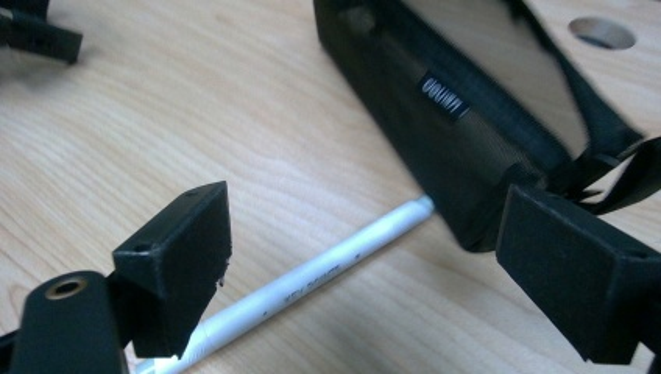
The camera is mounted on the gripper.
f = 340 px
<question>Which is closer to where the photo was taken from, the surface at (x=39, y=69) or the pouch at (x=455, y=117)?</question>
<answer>Pretty sure it's the pouch at (x=455, y=117).</answer>
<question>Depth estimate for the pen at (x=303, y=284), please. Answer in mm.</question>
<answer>149 millimetres or so.</answer>
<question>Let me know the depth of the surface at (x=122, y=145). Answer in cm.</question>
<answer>Roughly 20.7 centimetres.</answer>
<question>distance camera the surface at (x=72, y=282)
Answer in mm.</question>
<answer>That's 62 millimetres.</answer>
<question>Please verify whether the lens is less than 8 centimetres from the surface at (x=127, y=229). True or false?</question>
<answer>False</answer>
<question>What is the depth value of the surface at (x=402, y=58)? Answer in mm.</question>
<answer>Maybe 151 millimetres.</answer>
